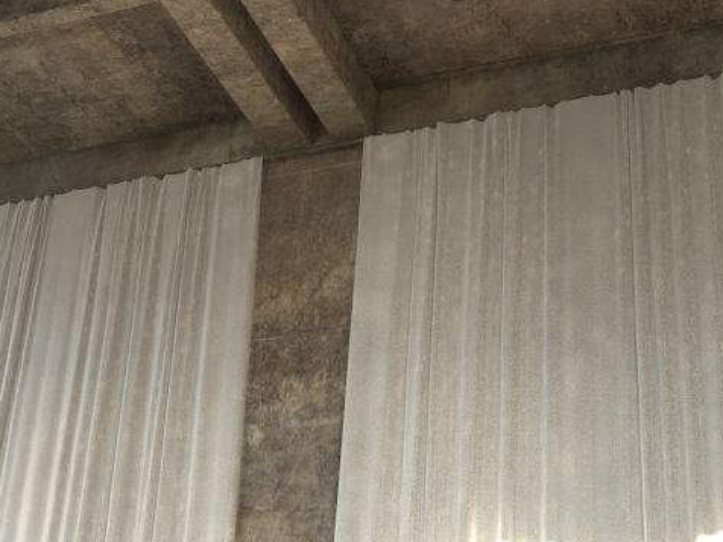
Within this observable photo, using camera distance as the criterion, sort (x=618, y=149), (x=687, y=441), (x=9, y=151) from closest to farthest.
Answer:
(x=687, y=441)
(x=618, y=149)
(x=9, y=151)

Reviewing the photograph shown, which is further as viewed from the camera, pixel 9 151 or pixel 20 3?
pixel 9 151

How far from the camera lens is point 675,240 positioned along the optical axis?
11.3 metres

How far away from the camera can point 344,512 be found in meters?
11.1

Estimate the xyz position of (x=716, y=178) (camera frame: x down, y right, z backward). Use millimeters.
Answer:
(-785, 3026, -11464)

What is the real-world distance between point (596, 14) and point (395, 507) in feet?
16.0

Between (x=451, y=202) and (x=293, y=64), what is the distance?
6.33 feet

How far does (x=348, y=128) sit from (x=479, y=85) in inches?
52.6

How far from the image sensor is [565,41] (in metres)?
12.7

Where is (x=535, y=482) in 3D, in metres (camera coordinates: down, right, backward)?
(1.70, 1.40, -10.68)

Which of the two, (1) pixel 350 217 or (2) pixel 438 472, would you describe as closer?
(2) pixel 438 472

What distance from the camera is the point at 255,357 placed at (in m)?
12.5

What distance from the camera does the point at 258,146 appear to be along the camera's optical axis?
13.8m

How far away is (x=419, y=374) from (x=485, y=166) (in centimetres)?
214

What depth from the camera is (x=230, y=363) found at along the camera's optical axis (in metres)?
12.3

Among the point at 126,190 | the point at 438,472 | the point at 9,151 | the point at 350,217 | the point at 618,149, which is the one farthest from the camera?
the point at 9,151

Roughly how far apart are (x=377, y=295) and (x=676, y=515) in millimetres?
3448

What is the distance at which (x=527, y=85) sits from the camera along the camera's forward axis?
12.9 meters

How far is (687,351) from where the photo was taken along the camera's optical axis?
10.7 m

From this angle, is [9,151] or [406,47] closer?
[406,47]

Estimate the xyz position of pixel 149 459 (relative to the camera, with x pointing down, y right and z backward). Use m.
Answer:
(1.73, -1.94, -12.15)

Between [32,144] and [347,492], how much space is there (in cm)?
590

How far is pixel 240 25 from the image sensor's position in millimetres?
12251
